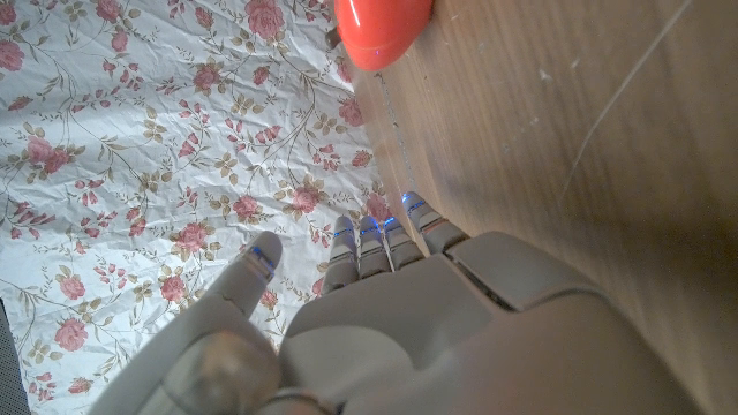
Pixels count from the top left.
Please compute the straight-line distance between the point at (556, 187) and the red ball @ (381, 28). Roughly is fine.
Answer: about 11 cm
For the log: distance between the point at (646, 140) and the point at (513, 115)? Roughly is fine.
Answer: about 5 cm
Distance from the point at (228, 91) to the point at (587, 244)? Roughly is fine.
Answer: about 64 cm
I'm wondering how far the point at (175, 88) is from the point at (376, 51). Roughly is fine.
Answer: about 60 cm
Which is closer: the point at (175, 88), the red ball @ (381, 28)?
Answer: the red ball @ (381, 28)
